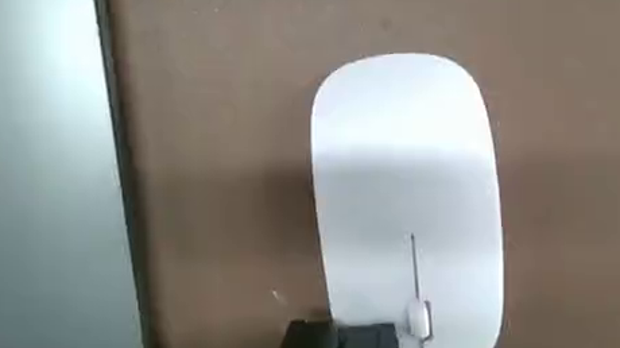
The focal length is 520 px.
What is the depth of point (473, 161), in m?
0.171
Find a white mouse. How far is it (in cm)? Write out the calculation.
Pixel: (403, 150)
Edges: (318, 226), (499, 206)
Span in the image = sqrt((499 - 318)^2 + (226 - 206)^2) = 182 px
Actual span ≈ 6.0 cm
Depth = focal length * actual span / span in the image = 520 * 6.0 / 182 = 17.1 cm
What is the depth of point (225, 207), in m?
0.179
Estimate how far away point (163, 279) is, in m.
0.182
